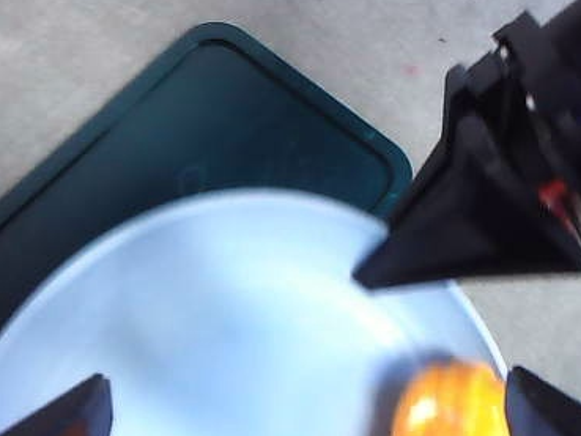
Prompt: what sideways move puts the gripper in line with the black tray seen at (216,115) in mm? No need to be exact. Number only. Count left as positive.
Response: +57

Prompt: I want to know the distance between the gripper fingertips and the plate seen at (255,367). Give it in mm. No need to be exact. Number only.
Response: 156

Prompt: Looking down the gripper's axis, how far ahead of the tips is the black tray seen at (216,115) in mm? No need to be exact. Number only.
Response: 309

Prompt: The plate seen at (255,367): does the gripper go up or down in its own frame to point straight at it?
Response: down

